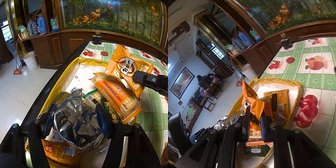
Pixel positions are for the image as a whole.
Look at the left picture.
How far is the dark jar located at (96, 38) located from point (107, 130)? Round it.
52 cm.
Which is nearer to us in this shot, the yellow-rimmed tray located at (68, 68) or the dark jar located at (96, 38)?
The yellow-rimmed tray.
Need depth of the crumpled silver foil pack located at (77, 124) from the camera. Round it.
8 cm.
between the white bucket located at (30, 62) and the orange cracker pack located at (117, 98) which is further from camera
The white bucket.
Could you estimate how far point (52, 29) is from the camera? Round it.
104 cm.
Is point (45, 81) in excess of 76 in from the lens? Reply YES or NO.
NO.
